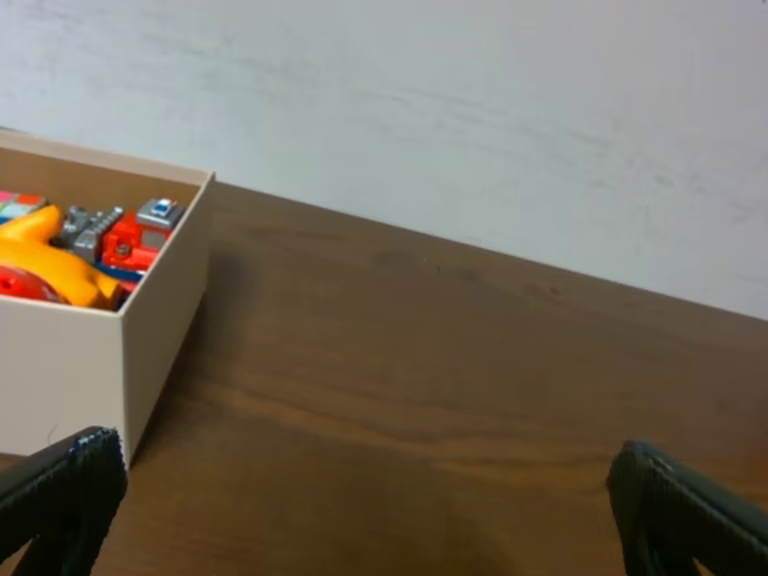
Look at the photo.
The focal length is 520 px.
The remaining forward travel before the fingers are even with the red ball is 0.153 m.
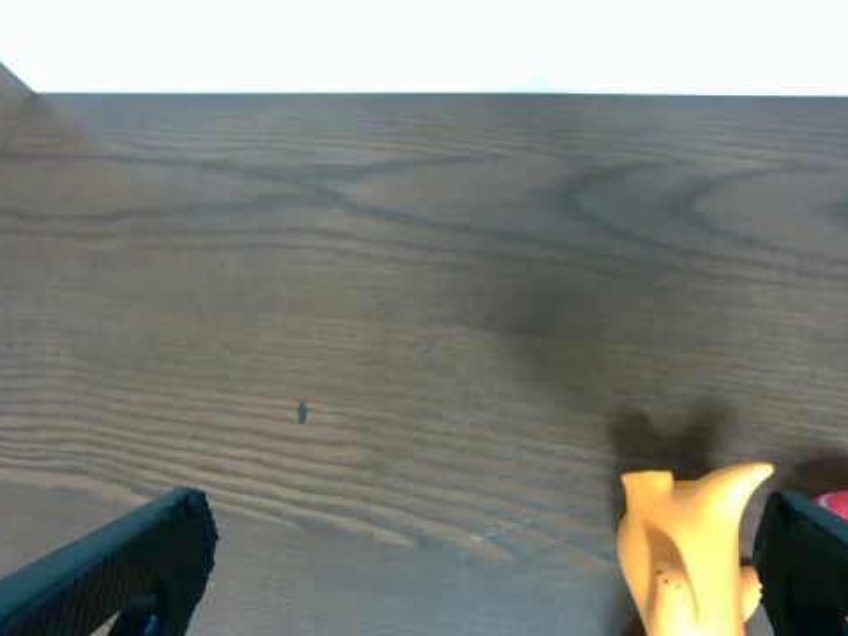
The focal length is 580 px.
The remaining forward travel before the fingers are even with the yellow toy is 0.106 m.
